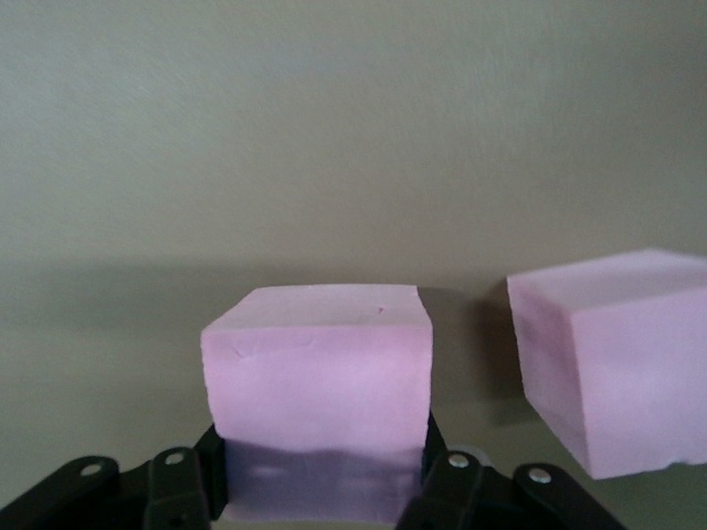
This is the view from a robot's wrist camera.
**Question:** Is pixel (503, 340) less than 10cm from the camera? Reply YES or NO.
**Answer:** NO

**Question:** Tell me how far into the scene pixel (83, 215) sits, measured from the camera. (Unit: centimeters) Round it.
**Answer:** 18cm

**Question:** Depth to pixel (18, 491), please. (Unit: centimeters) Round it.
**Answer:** 21cm

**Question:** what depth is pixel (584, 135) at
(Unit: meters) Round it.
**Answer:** 0.17m

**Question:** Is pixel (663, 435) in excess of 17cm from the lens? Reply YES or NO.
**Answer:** NO

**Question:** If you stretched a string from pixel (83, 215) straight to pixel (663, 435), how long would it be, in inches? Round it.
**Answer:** 9in

